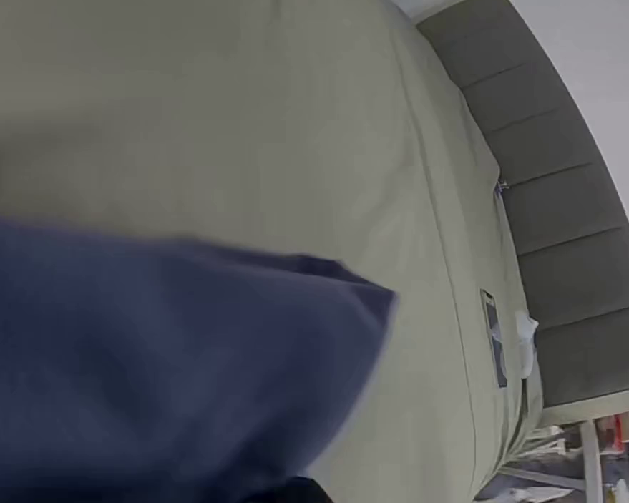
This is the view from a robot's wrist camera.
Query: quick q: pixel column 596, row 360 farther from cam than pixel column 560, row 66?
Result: nope
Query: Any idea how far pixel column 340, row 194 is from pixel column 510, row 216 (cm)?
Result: around 70.1 cm
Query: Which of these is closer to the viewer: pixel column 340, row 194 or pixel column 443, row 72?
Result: pixel column 340, row 194
